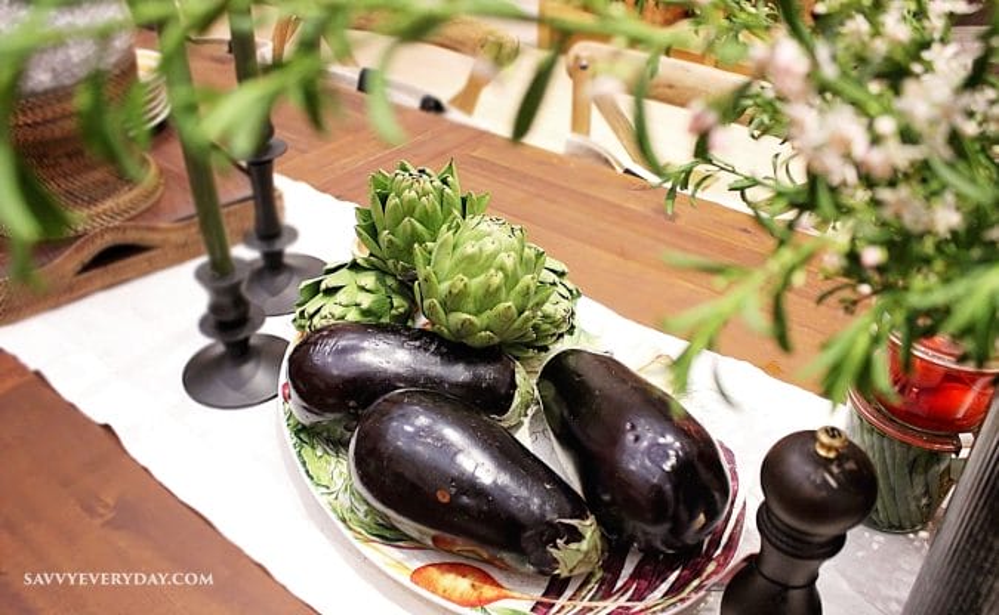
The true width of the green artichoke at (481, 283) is 0.09 m.
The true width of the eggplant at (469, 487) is 0.09 m.
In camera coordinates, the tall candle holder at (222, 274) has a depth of 0.93 m.
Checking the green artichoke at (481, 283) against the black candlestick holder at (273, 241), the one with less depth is the green artichoke.
